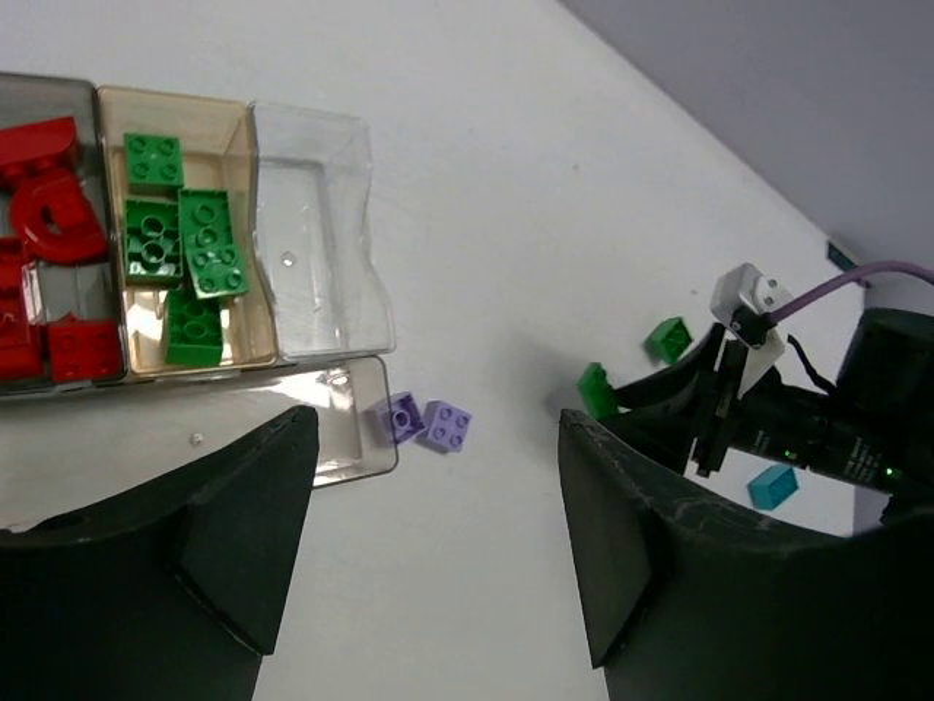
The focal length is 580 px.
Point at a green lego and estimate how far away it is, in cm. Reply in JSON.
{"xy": [153, 156], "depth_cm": 35.3}
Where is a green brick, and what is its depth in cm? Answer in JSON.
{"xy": [193, 320], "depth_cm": 35.6}
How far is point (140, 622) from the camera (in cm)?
6.8
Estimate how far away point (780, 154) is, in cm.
71.7
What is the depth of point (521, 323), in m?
0.519
